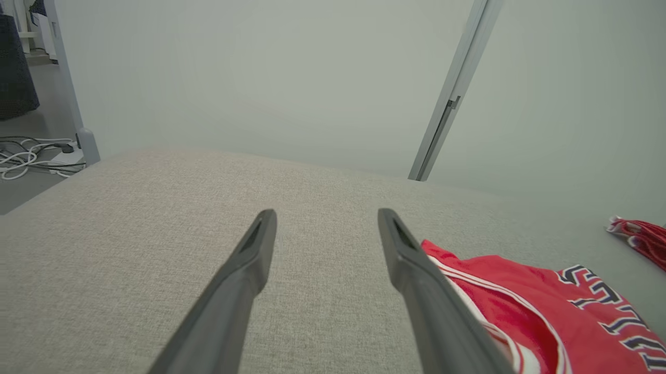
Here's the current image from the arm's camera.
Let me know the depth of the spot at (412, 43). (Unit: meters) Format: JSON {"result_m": 0.613}
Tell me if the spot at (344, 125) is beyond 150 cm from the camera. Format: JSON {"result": false}
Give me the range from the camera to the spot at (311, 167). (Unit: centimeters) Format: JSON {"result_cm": 45.8}
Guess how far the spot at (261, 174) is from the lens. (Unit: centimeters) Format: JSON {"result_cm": 39.6}
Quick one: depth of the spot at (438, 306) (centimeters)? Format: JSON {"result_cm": 6.4}
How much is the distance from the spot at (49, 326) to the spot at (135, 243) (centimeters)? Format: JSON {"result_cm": 8.4}
